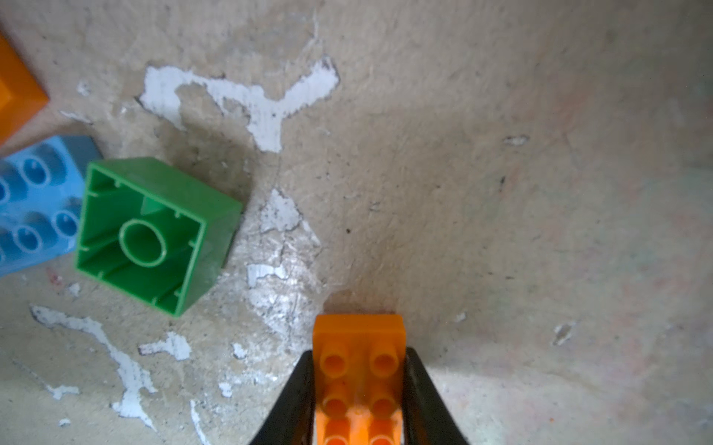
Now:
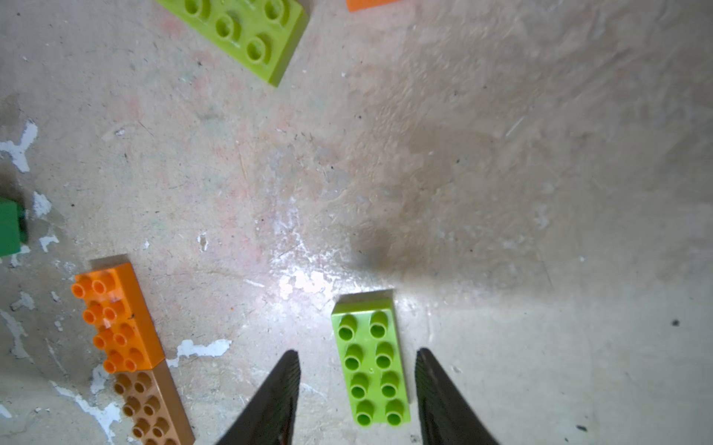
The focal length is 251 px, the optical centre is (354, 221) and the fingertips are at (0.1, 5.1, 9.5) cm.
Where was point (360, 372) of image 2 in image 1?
out of view
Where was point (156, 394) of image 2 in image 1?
out of view
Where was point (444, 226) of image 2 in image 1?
out of view
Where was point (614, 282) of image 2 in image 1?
out of view
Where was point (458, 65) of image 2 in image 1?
out of view
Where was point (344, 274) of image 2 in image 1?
out of view
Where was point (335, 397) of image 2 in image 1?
out of view
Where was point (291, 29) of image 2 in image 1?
out of view
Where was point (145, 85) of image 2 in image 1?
[616, 76]
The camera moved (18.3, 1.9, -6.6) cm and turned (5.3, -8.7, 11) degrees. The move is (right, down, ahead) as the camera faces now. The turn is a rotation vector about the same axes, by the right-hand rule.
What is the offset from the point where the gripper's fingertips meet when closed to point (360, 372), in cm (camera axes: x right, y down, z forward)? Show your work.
Same point in image 1: out of view, so can't triangulate
Estimated depth: about 13.0 cm
Right of the camera: about 0.3 cm
Down from the camera: about 7.3 cm
From the fingertips = (right, down, depth) - fingertips = (0.3, 7.3, 13.0) - (0.1, 5.1, 9.5) = (0.2, 2.2, 3.5) cm
Between the fingers? no
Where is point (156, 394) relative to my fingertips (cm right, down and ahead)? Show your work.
Same point in image 1: out of view, so can't triangulate
Estimated depth: about 15.9 cm
Right of the camera: about -12.6 cm
Down from the camera: about 10.3 cm
From the fingertips = (right, down, depth) - fingertips = (-12.6, 10.3, 15.9) - (0.1, 5.1, 9.5) = (-12.7, 5.2, 6.4) cm
Between the fingers? no
